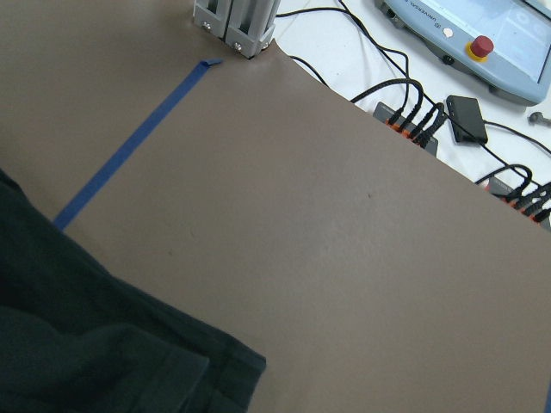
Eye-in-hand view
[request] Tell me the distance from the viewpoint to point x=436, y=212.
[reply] 36.5 cm
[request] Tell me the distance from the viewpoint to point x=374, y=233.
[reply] 33.9 cm
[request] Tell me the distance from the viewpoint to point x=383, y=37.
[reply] 58.2 cm
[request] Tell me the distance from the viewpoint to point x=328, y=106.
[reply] 37.3 cm
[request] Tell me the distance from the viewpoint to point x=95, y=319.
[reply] 24.8 cm
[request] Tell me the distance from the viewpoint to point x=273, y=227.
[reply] 31.6 cm
